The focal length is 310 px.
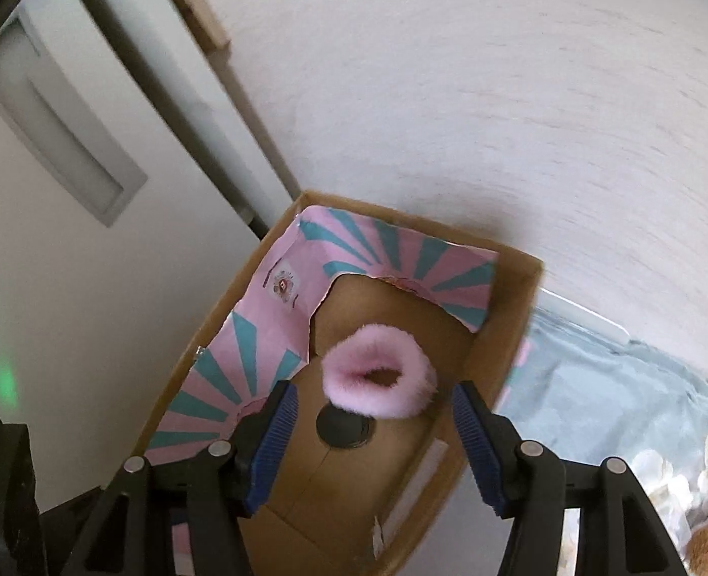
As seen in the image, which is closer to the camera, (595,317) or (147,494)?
(147,494)

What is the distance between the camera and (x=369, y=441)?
20.6 cm

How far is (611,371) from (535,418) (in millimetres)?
69

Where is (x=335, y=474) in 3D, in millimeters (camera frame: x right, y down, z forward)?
(-15, 137, 200)

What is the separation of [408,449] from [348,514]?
68mm

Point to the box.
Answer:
[514, 317]

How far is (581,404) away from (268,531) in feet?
0.85

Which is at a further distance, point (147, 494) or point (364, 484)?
point (364, 484)

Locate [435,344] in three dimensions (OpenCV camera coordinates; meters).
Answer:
(0.062, 0.043, 0.228)

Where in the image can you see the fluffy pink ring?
[378, 373]

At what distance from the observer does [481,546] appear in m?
0.14

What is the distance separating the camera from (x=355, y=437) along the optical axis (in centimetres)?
20.8

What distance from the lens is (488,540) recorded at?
5.34 inches

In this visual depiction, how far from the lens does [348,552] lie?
0.543 ft

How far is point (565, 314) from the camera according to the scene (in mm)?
188

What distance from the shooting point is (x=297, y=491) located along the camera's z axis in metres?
0.20

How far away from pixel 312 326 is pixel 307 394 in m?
0.06

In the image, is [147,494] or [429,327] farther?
[429,327]

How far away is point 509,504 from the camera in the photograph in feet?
0.17
